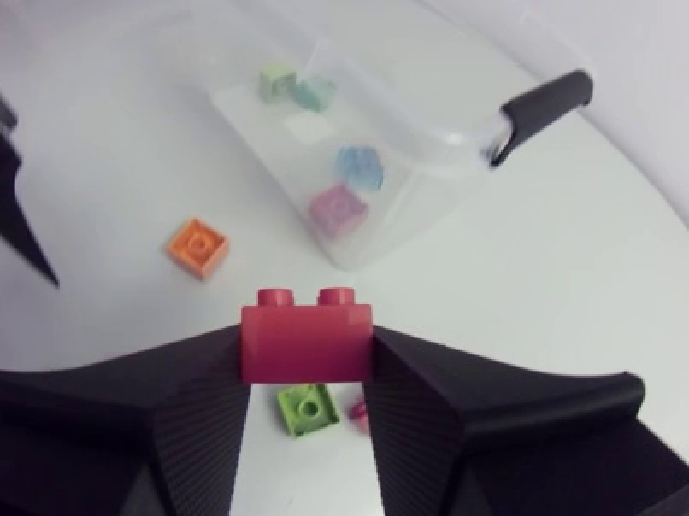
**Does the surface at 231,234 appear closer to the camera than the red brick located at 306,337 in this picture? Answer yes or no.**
No

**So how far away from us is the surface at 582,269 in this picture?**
I'd say 34.5 cm.

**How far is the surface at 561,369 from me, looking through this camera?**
Roughly 29.1 cm from the viewpoint.

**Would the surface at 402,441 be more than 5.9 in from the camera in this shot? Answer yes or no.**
No

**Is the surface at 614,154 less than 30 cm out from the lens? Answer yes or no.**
No

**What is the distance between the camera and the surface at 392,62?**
The surface at 392,62 sits about 43.0 cm away.

